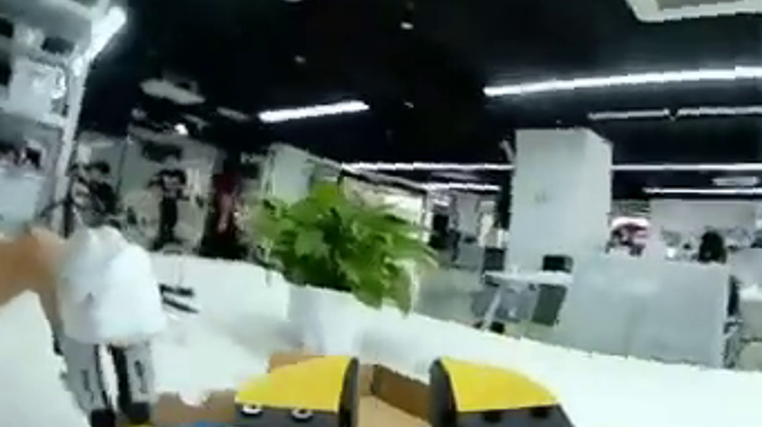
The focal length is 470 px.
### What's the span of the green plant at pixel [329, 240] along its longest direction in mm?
329 mm

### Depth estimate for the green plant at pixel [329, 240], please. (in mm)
856 mm

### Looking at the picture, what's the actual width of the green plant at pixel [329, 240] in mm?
190 mm

